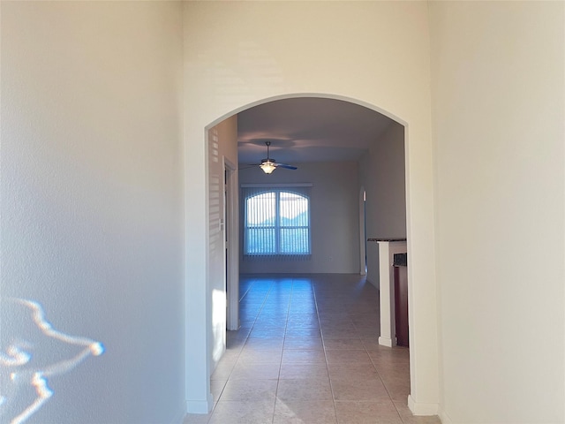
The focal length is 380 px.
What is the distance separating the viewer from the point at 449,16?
2.23 metres

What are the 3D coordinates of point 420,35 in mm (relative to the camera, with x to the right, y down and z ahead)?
(953, -1215, 2646)

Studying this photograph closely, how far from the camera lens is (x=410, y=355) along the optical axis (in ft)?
8.71

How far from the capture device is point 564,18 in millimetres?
1208

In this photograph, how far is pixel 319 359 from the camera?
144 inches

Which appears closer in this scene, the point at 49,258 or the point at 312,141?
the point at 49,258

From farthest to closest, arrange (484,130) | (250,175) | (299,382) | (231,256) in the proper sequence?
(250,175) > (231,256) > (299,382) > (484,130)

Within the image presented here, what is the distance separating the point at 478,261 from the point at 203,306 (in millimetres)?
1747

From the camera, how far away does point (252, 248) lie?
1059 centimetres

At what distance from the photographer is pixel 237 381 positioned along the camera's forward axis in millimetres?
3160

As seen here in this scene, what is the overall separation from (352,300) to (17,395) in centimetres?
582

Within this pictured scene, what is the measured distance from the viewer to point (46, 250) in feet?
4.06

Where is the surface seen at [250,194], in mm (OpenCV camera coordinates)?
(-888, -475, 10578)

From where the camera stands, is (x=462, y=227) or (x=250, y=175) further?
(x=250, y=175)

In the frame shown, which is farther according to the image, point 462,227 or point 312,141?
point 312,141

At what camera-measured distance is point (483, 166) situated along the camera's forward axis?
1821 mm

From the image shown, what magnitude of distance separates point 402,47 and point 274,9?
926mm

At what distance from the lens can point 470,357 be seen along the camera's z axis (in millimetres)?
2016

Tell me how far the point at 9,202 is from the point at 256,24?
7.01 feet

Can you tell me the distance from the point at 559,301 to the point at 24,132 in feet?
5.76

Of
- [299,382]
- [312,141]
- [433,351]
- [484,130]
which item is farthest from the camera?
[312,141]

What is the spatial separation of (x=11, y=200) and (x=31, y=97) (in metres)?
0.33

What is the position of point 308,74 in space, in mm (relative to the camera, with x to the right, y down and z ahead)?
(180, -951, 2658)
